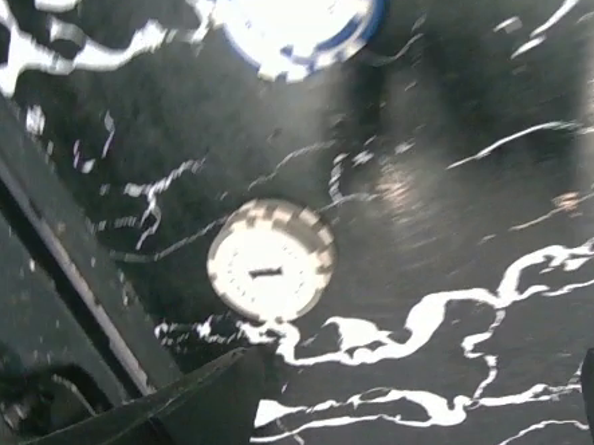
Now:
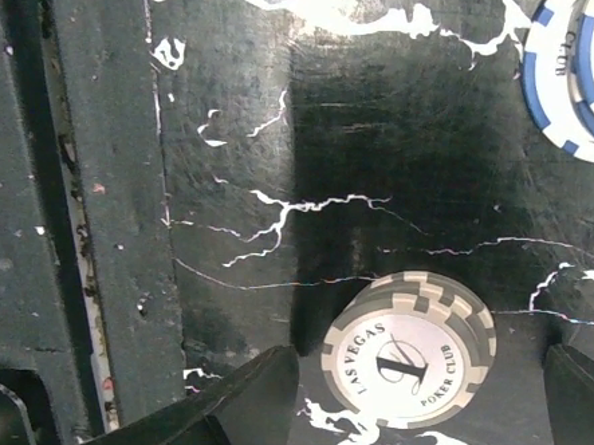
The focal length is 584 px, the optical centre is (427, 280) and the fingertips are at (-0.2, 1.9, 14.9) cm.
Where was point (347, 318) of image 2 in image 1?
[214, 250]
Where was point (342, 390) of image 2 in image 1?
[240, 304]
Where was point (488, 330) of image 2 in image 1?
[314, 225]
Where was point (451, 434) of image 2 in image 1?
[345, 315]
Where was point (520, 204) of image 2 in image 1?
[284, 127]
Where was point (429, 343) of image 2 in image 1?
[273, 248]
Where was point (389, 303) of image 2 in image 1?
[230, 230]
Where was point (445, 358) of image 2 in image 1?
[289, 255]
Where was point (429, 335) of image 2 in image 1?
[268, 243]
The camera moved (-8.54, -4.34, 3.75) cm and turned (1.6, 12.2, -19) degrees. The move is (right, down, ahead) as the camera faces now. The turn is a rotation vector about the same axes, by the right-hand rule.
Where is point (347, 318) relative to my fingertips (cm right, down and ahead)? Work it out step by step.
Same point in image 1: (214, 250)
Lens distortion: small
Corrected for the turn = (214, 250) rotated by (-1.6, -12.2, 19) degrees = (84, 167)
Disparity in x = 84 − 347 = -263 px
Pixels from centre = 84 − 427 = -343 px
Depth = (focal length × move right − pixels from centre × move ahead) / disparity = (584 × (-8.54) − (-343) × 3.75) / (-263) = (-4987.36 − (-1286.25)) / (-263) = -3701.11 / (-263) = 14.1 cm
Right of the camera = (x − centre x) × depth / focal length = (347 − 427) × 14.1 / 584 = -1.9 cm
Down from the camera = (y − centre y) × depth / focal length = (318 − 280) × 14.1 / 584 = 0.9 cm
From the fingertips = (right, down, depth) − fingertips = (-1.9, 0.9, 14.1) − (-0.2, 1.9, 14.9) = (-1.7, -1.0, -0.8) cm
Would closing now pinch that exact spot? maybe
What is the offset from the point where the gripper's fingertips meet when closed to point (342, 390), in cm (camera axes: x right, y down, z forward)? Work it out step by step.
Same point in image 1: (240, 304)
Lens distortion: small
Corrected for the turn = (240, 304) rotated by (-1.6, -12.2, 19) degrees = (93, 233)
Disparity in x = 93 − 342 = -249 px
Pixels from centre = 93 − 427 = -334 px
Depth = (focal length × move right − pixels from centre × move ahead) / disparity = (584 × (-8.54) − (-334) × 3.75) / (-249) = (-4987.36 − (-1252.5)) / (-249) = -3734.86 / (-249) = 15.0 cm
Right of the camera = (x − centre x) × depth / focal length = (342 − 427) × 15.0 / 584 = -2.2 cm
Down from the camera = (y − centre y) × depth / focal length = (390 − 280) × 15.0 / 584 = 2.8 cm
From the fingertips = (right, down, depth) − fingertips = (-2.2, 2.8, 15.0) − (-0.2, 1.9, 14.9) = (-2.0, 0.9, 0.1) cm
Would closing now pinch that exact spot? yes
